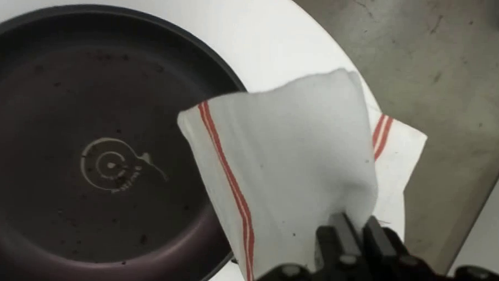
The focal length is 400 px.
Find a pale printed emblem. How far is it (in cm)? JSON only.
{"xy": [110, 165], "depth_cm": 42.7}
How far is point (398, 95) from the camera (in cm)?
142.9
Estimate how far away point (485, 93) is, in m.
1.58
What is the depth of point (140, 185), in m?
0.45
